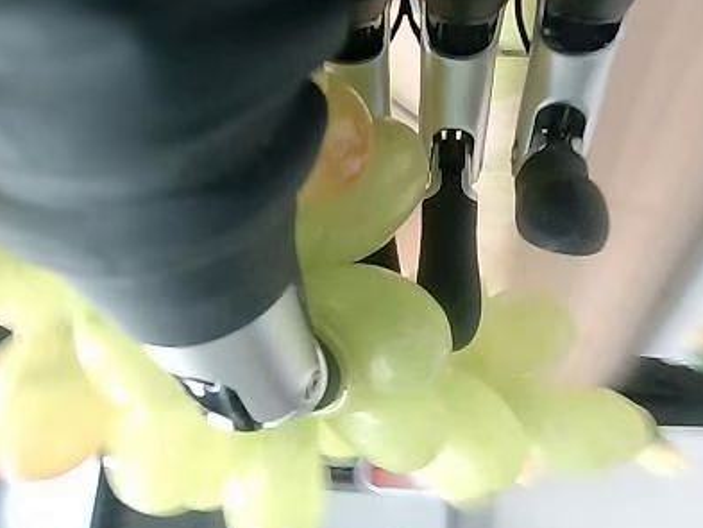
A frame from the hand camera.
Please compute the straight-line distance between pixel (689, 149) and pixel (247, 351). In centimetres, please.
27.3

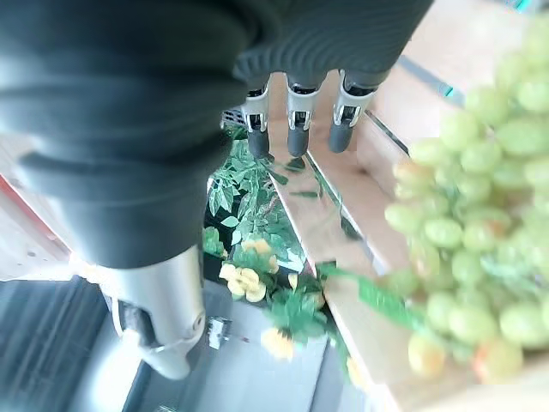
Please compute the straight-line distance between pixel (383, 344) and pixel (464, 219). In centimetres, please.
7.9

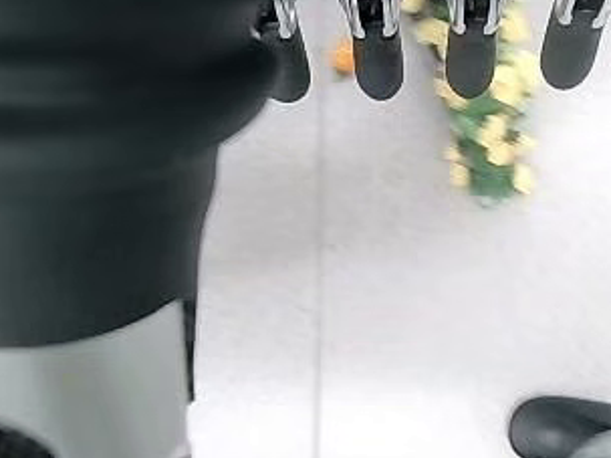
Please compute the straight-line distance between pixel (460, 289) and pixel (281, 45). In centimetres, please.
45.4

